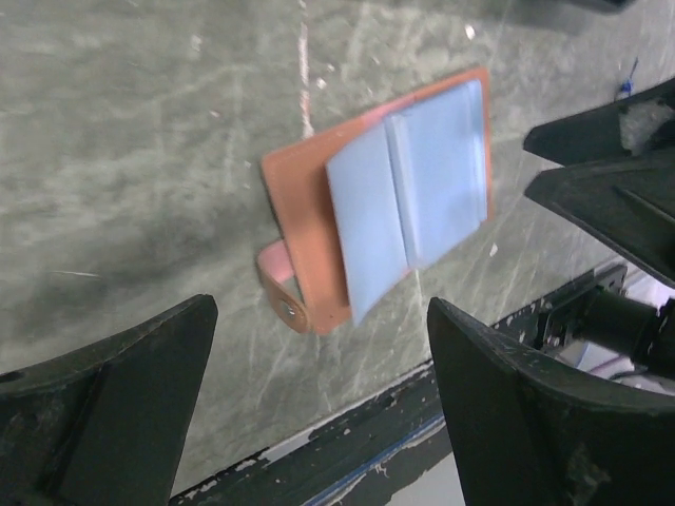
The Euclidean distance from the gripper fingertips to the card holder at (308, 255) is 6 centimeters.
